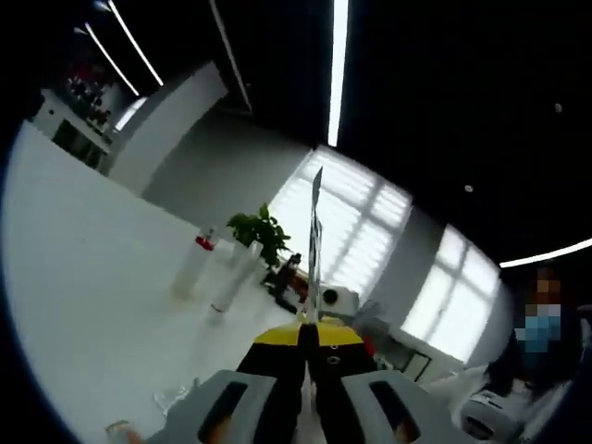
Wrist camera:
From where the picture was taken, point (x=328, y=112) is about 215.6 cm away.
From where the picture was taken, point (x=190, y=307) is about 27.0 cm away.
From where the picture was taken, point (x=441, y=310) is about 196.6 cm away.
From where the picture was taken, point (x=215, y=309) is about 33.5 cm away.
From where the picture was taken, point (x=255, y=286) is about 79.5 cm away.
